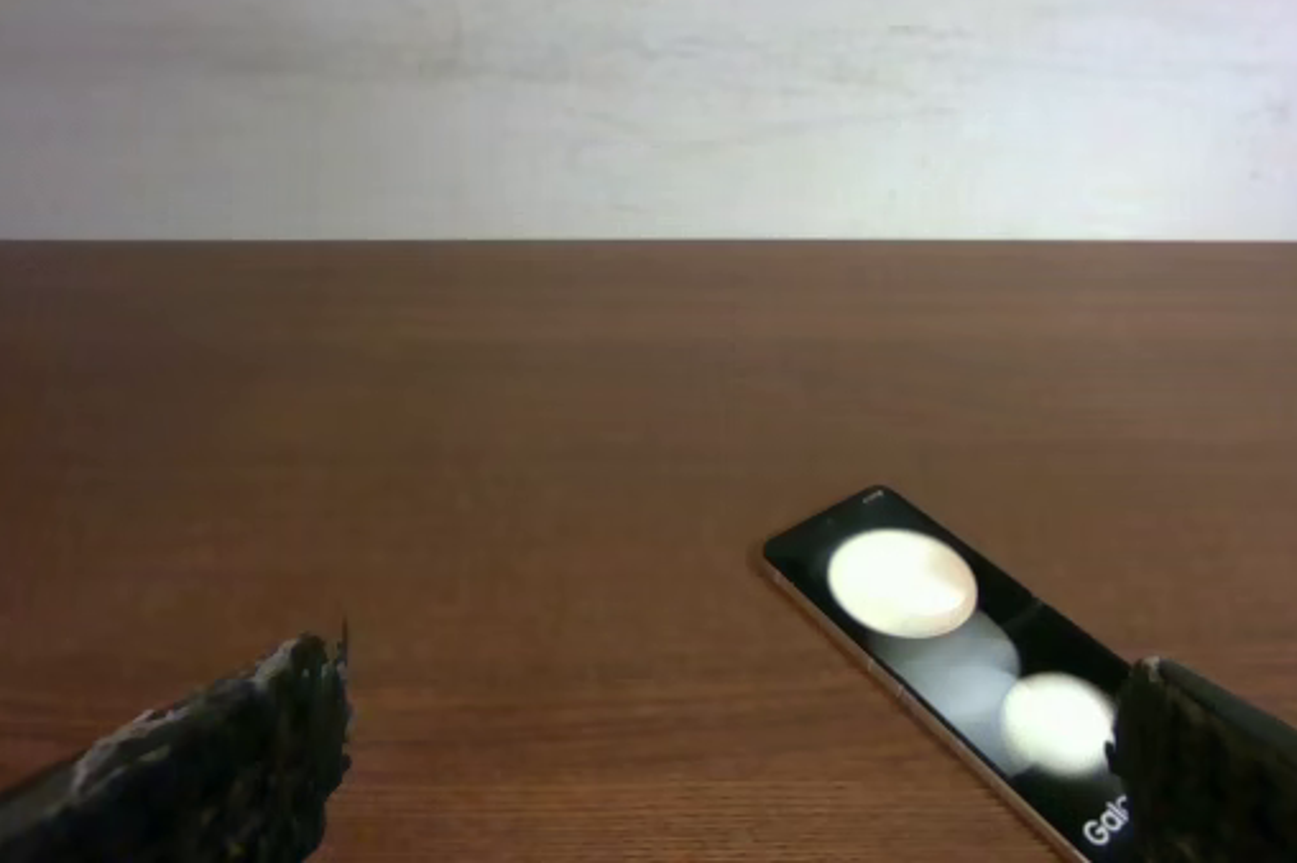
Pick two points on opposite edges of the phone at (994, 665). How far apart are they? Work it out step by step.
True size: about 14.5 cm
Edges: (827, 510), (1120, 783)
Apparent size = sqrt((1120 - 827)^2 + (783 - 510)^2) = 400 px
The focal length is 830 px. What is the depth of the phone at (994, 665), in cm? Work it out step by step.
Depth = focal length * true size / apparent size = 830 * 14.5 / 400 = 30.1 cm
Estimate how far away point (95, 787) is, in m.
0.06
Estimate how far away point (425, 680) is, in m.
0.28
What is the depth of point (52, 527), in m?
0.35
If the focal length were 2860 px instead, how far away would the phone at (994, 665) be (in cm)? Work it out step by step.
Depth = focal length * true size / apparent size = 2860 * 14.5 / 400 = 103.7 cm
